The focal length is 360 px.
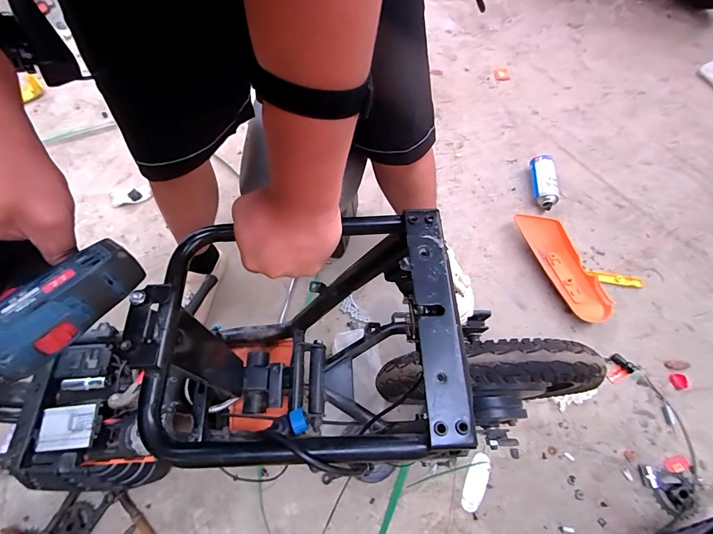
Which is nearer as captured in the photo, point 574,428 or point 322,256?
point 322,256

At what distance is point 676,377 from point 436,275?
3.106ft

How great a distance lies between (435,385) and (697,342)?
1.052 meters

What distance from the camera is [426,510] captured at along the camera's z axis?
765 mm

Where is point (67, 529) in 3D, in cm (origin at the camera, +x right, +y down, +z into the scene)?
(-62.8, 56.9, 77.5)

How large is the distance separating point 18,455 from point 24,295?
1.790ft

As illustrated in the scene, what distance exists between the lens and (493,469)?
0.797 meters

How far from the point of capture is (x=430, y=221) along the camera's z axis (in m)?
0.346

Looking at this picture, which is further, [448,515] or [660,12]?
[660,12]

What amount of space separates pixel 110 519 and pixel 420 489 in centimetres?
68.7

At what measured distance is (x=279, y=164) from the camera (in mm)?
280

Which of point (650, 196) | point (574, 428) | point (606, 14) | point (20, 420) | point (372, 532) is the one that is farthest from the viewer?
point (606, 14)

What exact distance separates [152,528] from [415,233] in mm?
889

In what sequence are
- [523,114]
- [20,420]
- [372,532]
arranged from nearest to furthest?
[20,420] → [372,532] → [523,114]

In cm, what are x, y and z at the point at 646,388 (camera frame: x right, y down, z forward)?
(70.6, 29.7, 87.0)

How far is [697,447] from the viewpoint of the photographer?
2.679 ft

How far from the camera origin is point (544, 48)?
4.504 feet

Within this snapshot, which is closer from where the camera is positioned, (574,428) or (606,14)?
(574,428)

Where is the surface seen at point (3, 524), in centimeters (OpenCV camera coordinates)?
(-79.8, 58.2, 80.8)

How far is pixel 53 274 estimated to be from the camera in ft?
0.873

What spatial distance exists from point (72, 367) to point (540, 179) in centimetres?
124.0

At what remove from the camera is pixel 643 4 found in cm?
137.6

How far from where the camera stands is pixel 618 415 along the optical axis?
0.849 m
